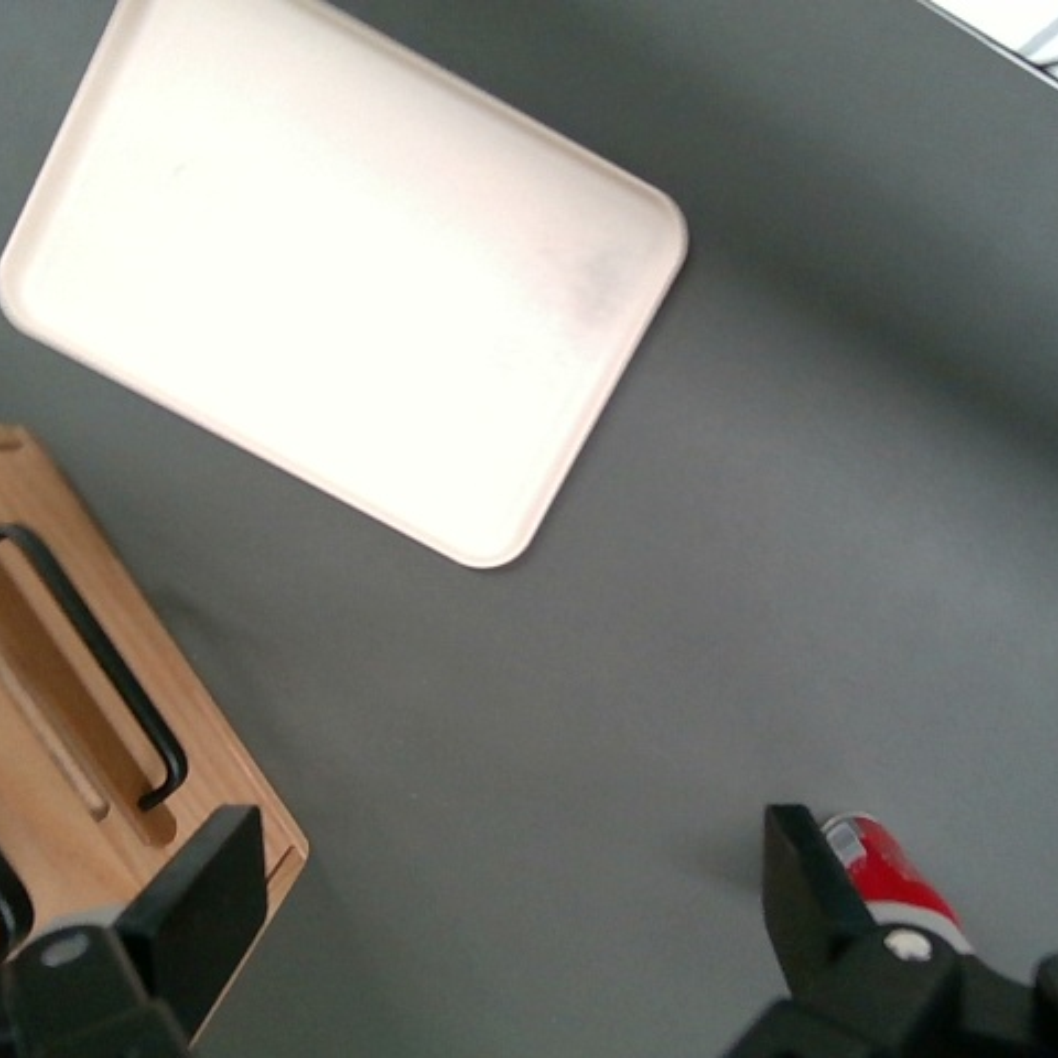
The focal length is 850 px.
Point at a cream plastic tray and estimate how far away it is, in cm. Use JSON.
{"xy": [289, 230], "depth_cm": 54.0}
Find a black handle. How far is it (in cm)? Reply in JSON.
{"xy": [40, 556], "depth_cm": 43.2}
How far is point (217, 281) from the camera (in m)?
0.543
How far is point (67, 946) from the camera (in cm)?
9.8
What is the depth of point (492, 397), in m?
0.552
